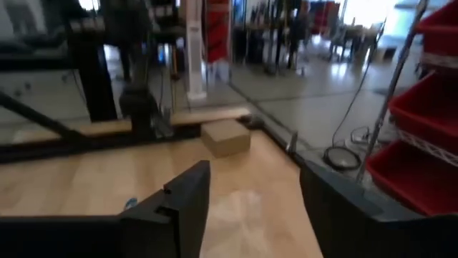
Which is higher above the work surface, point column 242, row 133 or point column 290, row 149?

It's point column 242, row 133.

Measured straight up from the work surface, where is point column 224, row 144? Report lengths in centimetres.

Its height is 3.4 cm.

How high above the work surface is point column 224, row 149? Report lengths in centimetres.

Its height is 1.8 cm.

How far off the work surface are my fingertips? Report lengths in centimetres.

I'd estimate 28.6 cm.

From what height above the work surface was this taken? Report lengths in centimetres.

It's 35.4 cm up.

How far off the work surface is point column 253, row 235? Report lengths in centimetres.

Its height is 0.0 cm.

